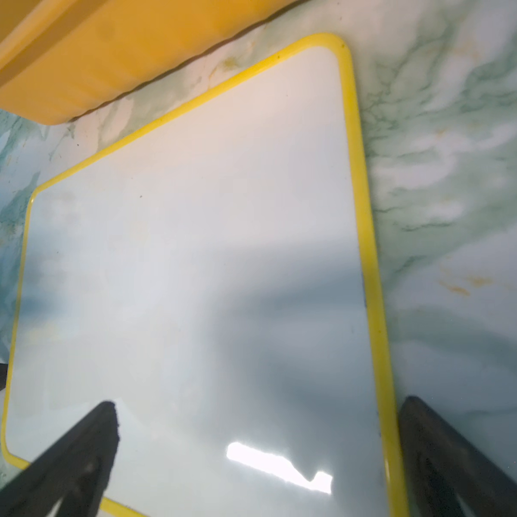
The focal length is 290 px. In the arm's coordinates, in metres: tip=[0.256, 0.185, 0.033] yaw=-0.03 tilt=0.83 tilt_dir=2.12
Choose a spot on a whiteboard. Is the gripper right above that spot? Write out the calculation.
Whiteboard: pixel (191, 291)
Going straight down, the gripper lands at: (282, 399)
Error right in the image ~ -0.050 m
Error up in the image ~ 0.042 m
Image right, in the arm's axes = (cos(yaw), sin(yaw)) = (cos(-0.03), sin(-0.03)) = (1.000, -0.030)
Image up, in the arm's axes = (-sin(yaw), cos(yaw)) = (0.030, 1.000)
Move = error right * image right + error up * image up = -0.050 * (1.000, -0.030) + 0.042 * (0.030, 1.000) = (-0.049, 0.044) m
Target = tip + move = (0.256, 0.185) + (-0.049, 0.044) = (0.207, 0.229) m
Length of the move = sqrt((-0.049)**2 + 0.044**2) = 0.066 m
Lined up (within 0.02 m)? 0.066 >= 0.02, so no
